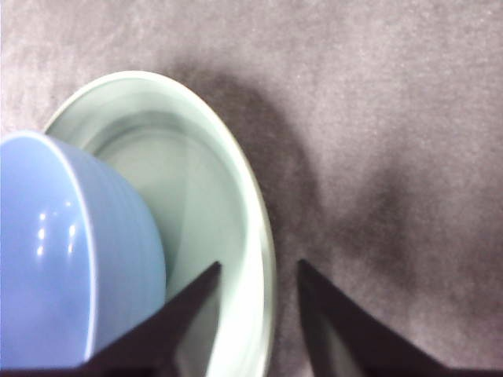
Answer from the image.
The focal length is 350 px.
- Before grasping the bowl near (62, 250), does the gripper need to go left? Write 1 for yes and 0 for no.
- 1
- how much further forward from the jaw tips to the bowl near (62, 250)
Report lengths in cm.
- That'd be 6.3 cm.
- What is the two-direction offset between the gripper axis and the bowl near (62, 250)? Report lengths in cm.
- Shift 10.6 cm left and 2.9 cm down.
